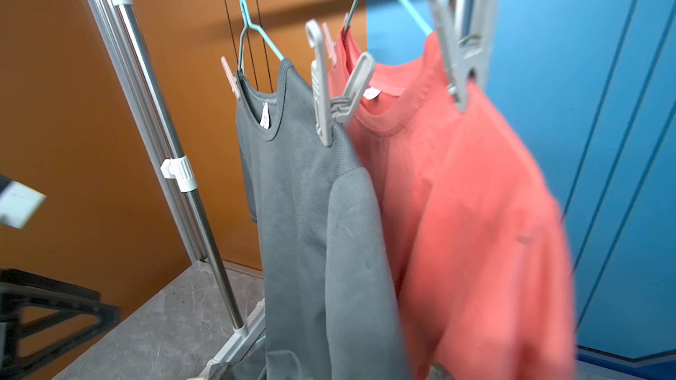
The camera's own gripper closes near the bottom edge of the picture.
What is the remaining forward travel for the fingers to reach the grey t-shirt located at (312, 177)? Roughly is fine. 148 millimetres
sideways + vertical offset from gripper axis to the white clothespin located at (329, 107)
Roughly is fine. left by 3 millimetres, then up by 67 millimetres
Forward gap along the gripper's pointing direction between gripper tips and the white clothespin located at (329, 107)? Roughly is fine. 128 millimetres
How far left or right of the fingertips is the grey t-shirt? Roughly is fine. left by 16 millimetres
